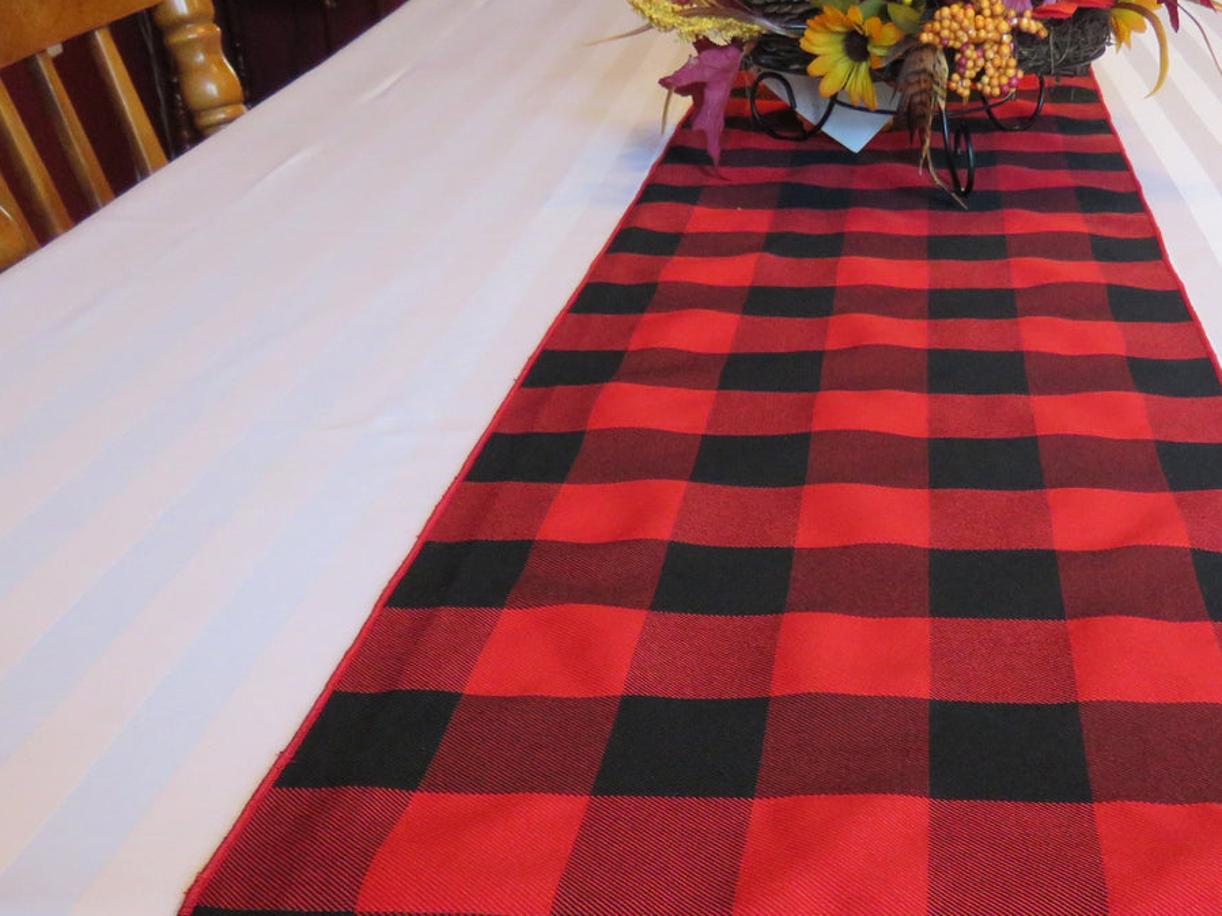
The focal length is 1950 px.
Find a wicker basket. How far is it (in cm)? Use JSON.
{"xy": [1031, 50], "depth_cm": 146.7}
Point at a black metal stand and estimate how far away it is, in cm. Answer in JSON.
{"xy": [949, 140], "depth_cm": 144.6}
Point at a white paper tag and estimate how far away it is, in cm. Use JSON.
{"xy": [844, 114], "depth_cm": 153.6}
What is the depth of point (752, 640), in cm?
97.9
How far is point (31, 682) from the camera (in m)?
0.942
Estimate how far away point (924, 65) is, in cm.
139.3
